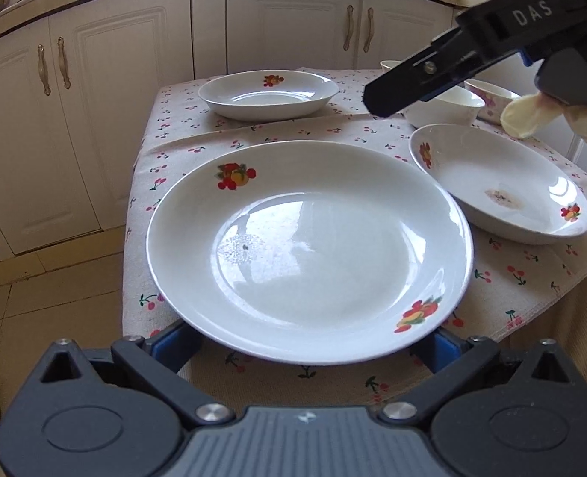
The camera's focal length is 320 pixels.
(1) Is the surface at (107, 42) more than 1000 millimetres from where the picture was taken? Answer yes or no.
Solution: no
(2) Which has the lower depth value, the surface at (180, 98) or the surface at (95, 41)?
Solution: the surface at (180, 98)
(3) In this image, is the surface at (256, 393) over 62 millimetres away from the camera? Answer yes or no.
Solution: yes
(4) Can you see whether the surface at (531, 299) or the surface at (161, 396) is farther from the camera?
Solution: the surface at (531, 299)
(5) From the surface at (180, 98), how far is the surface at (531, 299)? A rough figure will do.
Solution: 513 millimetres
(6) What distance separates the surface at (386, 259) from the camera? A rough figure will do.
Solution: 180 millimetres
(7) Distance from the surface at (256, 393) to the surface at (107, 42)? A rough figure will do.
Solution: 832 millimetres
